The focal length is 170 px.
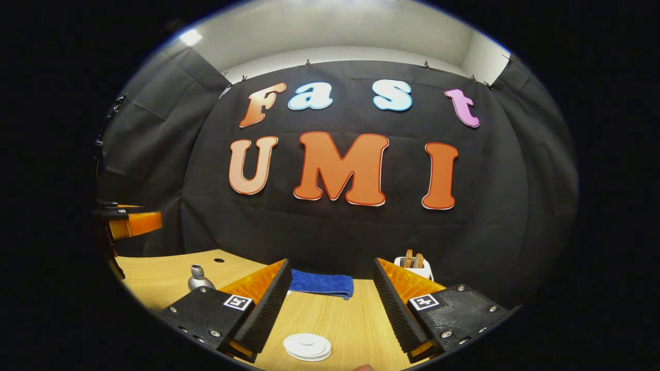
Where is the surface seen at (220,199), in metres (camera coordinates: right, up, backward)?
(-0.573, -0.055, -0.717)

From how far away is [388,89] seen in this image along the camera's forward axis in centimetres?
62.2

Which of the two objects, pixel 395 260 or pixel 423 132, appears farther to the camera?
pixel 423 132

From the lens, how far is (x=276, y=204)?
2.152 feet

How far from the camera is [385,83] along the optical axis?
2.077ft

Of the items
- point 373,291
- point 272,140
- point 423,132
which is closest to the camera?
point 373,291

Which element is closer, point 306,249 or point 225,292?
point 225,292

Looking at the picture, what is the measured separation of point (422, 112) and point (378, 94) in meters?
0.23

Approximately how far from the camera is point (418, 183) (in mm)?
563

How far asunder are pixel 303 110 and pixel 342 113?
19.5 cm

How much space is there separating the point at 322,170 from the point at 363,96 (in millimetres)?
451

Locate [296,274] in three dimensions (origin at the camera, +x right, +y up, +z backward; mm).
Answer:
(-142, -394, -579)

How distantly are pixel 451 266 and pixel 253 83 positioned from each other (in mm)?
1667

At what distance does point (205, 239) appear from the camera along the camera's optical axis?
2.379ft

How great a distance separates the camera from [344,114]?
2.131 feet

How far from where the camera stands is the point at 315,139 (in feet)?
2.14

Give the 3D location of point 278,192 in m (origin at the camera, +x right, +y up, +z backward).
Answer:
(-0.219, -0.015, -0.657)

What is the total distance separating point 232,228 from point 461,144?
1152mm

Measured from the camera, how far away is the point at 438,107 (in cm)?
55.5

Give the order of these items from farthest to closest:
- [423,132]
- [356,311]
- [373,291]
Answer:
[423,132] → [373,291] → [356,311]

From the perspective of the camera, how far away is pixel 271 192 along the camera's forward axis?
2.171 ft

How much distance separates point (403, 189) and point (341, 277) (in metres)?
0.47

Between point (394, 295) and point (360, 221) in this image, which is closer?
point (394, 295)
